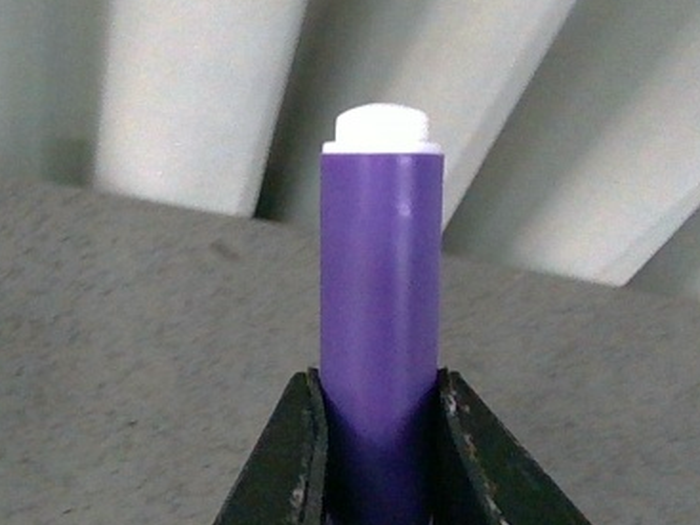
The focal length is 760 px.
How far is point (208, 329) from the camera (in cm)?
36.0
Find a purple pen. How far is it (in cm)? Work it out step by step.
Location: (382, 168)
Edge pixels: (327, 396), (432, 399)
Size in the image = √((432 − 327)² + (399 − 396)²) = 105 px
Real size ≈ 1.2 cm
Depth = focal length × real size / size in the image = 760 × 1.2 / 105 = 8.7 cm
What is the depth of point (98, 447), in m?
0.305
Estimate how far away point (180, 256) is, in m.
0.386
